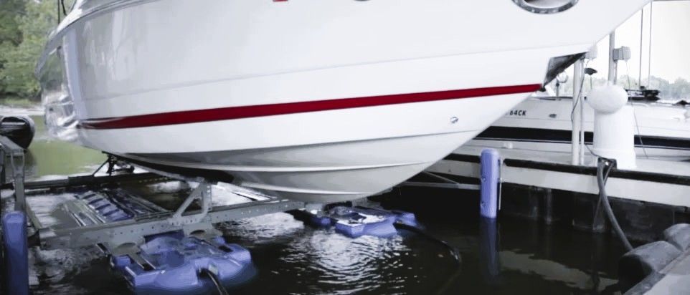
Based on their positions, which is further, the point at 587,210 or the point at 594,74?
the point at 594,74

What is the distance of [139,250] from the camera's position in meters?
3.35

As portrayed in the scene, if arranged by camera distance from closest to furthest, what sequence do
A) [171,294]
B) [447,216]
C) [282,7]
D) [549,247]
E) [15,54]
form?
[282,7] < [171,294] < [549,247] < [447,216] < [15,54]

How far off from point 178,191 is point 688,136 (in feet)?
18.1

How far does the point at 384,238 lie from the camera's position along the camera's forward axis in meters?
4.12

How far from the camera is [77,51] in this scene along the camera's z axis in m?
3.27

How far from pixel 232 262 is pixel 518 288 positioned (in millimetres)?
1747

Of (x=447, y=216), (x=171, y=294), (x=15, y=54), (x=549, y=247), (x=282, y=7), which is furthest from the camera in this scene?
(x=15, y=54)

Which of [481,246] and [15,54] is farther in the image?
[15,54]

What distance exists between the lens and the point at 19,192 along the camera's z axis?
10.5 feet

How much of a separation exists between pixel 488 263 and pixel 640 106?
281 cm

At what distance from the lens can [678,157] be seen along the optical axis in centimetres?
502

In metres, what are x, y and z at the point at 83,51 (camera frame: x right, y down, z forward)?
(-1.59, -0.59, 3.17)

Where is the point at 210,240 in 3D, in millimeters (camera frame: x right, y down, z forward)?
(-921, 641, 3566)

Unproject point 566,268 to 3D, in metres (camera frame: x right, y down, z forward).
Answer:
(1.47, 0.80, 3.44)

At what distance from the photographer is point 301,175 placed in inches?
107

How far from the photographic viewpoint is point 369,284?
318 centimetres

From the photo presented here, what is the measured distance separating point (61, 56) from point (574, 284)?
12.4 feet

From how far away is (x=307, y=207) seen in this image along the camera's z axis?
4082 mm

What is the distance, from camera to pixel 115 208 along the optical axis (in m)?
4.41

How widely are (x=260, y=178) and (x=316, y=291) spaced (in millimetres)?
778

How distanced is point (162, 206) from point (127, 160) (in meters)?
1.31

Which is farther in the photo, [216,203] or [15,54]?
[15,54]
